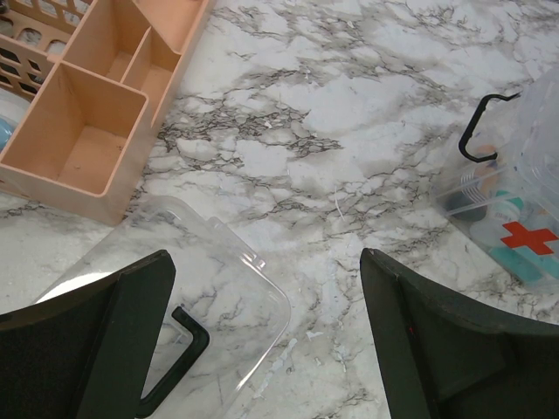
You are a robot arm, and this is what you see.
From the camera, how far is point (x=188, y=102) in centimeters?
Around 35.1 centimeters.
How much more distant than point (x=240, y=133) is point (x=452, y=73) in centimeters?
Around 13.6 centimeters.
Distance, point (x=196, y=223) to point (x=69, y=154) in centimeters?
Around 12.4 centimeters.
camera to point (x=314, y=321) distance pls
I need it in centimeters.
Around 33.6 centimeters.
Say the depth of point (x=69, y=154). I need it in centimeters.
Around 29.6 centimeters.
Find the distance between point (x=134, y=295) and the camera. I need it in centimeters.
Around 11.0 centimeters.
